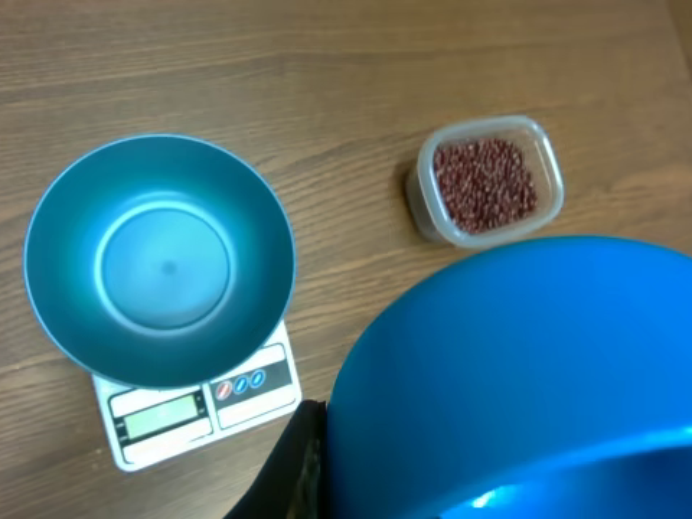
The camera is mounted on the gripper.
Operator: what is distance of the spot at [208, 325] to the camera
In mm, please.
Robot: about 362 mm
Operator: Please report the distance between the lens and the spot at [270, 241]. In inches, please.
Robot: about 13.9 in
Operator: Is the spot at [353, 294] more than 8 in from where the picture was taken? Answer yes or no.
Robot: yes
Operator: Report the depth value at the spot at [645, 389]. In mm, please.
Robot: about 55 mm
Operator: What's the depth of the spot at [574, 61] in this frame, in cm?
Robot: about 62.8 cm
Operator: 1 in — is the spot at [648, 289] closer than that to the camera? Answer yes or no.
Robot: no
